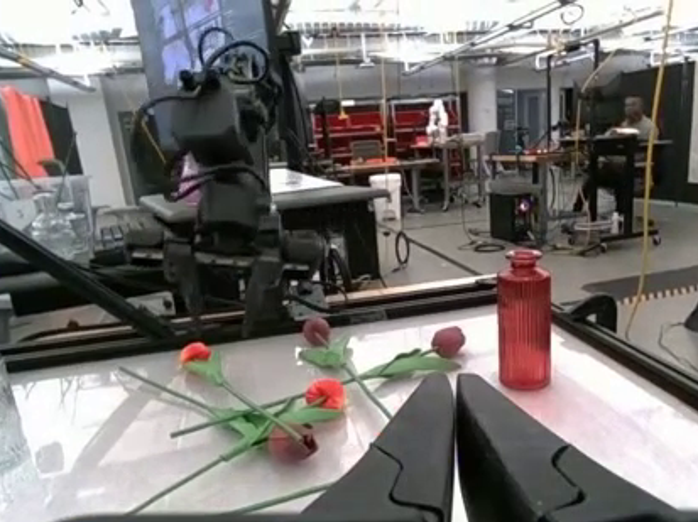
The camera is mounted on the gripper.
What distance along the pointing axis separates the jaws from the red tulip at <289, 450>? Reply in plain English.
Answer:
Depth-wise, along the approach, the red tulip at <289, 450> lies in front of the fingers by 0.267 metres.
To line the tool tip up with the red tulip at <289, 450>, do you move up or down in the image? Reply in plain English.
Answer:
Pointing the TCP at the red tulip at <289, 450> means moving it in the image down.
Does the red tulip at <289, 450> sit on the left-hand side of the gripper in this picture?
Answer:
Yes
